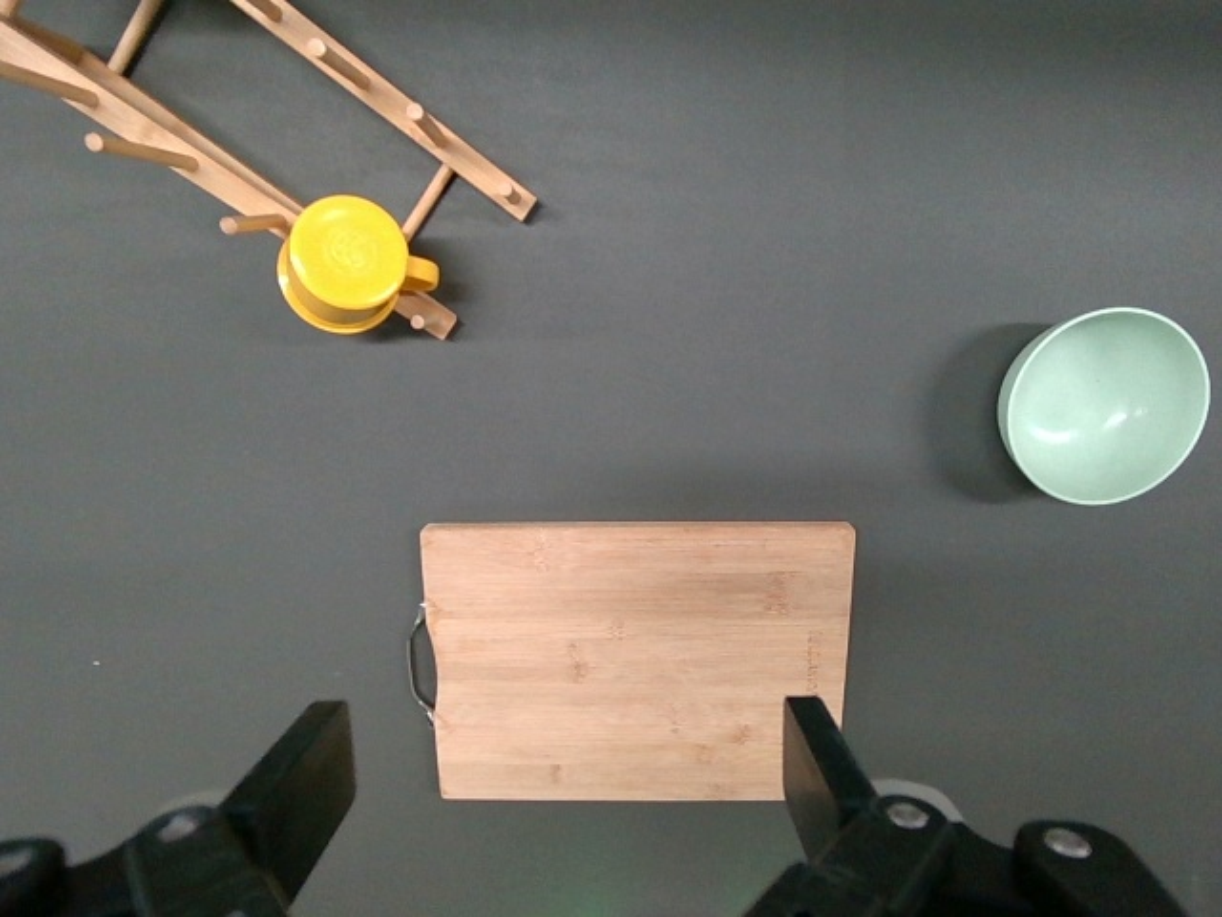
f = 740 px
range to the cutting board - 587 mm
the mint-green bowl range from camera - 532 mm
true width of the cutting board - 324 mm
